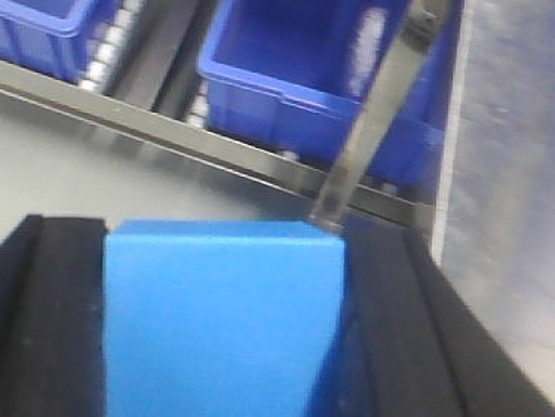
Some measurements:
**From the viewpoint of this shot, is the spot at pixel (193,267) under 0.04m away?
A) No
B) Yes**
A) No

**Let me check the distance from the spot at pixel (174,6) to the light blue block at (223,352).
A) 4.384m
B) 0.459m
C) 2.066m
D) 0.974m**
D) 0.974m

**Find the distance between the spot at pixel (499,126) and the camera.
A) 0.178m
B) 0.086m
C) 0.770m
D) 0.370m**
D) 0.370m

**does the spot at pixel (109,73) sit closer to the lens than the spot at pixel (21,304) does
A) Yes
B) No**
B) No

**I want the one farther from the camera, the spot at pixel (134,358) or the spot at pixel (174,6).
A) the spot at pixel (174,6)
B) the spot at pixel (134,358)**
A) the spot at pixel (174,6)

**Work out how far the light blue block at (223,352) is from the camera's viewpoint.
A) 0.072m
B) 0.169m
C) 0.110m**
C) 0.110m

